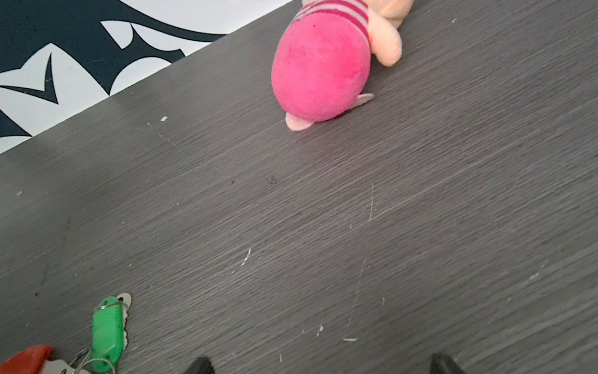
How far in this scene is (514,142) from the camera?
0.209 m

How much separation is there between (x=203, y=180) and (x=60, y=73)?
31.4 cm

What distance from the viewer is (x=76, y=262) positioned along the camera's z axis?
11.75 inches

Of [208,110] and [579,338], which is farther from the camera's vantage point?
[208,110]

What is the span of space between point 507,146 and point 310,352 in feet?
0.563

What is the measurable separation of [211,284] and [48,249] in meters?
0.189

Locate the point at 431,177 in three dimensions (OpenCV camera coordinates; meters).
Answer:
(0.089, -0.006, 0.217)

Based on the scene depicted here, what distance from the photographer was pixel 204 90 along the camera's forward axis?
38.4 centimetres

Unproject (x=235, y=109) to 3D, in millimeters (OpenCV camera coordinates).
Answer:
(-62, -73, 341)

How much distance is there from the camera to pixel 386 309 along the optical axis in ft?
0.601

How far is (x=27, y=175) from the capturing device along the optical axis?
416 mm

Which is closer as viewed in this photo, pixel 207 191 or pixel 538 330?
pixel 538 330

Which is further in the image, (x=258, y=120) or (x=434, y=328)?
(x=258, y=120)

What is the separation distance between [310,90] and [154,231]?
16.6cm

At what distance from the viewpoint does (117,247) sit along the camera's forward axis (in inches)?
11.44

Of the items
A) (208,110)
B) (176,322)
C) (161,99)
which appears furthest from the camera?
(161,99)

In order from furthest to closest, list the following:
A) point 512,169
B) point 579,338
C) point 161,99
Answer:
point 161,99, point 512,169, point 579,338

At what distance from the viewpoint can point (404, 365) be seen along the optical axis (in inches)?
6.49

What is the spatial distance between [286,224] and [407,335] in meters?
0.105

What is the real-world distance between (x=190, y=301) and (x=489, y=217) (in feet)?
0.648

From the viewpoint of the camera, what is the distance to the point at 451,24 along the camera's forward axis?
29.6 cm

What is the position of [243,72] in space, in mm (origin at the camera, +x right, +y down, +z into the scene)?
(-60, -119, 374)

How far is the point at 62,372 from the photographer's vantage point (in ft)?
0.776
